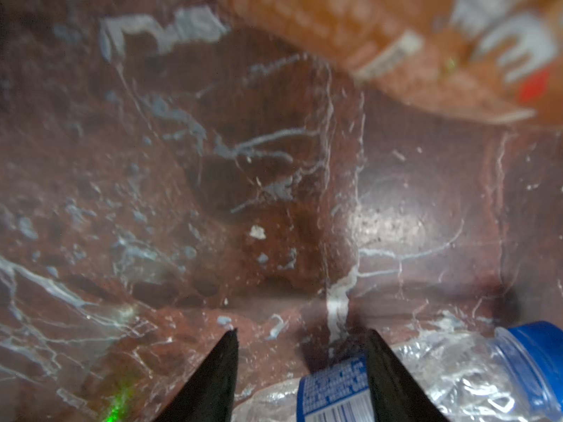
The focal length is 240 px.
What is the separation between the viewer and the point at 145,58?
75 millimetres

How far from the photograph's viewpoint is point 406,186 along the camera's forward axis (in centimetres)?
8.6

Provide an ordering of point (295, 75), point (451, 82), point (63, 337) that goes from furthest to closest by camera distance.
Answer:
point (63, 337)
point (295, 75)
point (451, 82)

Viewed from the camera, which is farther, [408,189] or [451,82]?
[408,189]

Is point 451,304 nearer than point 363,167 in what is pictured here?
No

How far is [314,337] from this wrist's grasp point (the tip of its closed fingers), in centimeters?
2.7

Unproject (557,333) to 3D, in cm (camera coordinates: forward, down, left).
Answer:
(8.8, 4.7, -11.3)

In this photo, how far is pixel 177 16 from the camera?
2.76 inches

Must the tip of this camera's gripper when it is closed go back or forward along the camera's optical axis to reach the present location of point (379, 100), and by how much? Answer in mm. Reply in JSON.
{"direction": "back", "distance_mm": 18}

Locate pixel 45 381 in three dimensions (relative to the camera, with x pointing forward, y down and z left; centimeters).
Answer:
(13.4, 8.3, 12.2)

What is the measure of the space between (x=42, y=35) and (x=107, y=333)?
0.112 metres

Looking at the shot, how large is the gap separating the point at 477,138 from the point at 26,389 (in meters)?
0.239

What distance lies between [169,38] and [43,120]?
0.162 ft

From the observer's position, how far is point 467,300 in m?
0.106

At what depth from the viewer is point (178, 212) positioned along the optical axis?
0.094 metres

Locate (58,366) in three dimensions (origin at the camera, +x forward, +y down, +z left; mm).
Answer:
(129, 73, 112)

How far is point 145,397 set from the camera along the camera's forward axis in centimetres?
13.8

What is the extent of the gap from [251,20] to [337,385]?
0.135 m

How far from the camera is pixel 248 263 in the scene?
0.334 feet

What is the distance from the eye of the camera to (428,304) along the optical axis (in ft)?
0.354

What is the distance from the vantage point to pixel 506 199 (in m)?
0.087

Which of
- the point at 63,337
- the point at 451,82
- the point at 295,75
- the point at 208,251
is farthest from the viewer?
the point at 63,337

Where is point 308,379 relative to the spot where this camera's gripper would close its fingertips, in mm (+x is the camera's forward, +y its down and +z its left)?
(20, 26, -6)

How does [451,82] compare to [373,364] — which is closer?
[451,82]

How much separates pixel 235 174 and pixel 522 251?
12.5 centimetres

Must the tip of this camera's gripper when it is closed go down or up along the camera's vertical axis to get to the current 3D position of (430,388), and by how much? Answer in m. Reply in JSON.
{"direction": "down", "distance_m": 0.028}

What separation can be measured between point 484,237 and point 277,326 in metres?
0.100
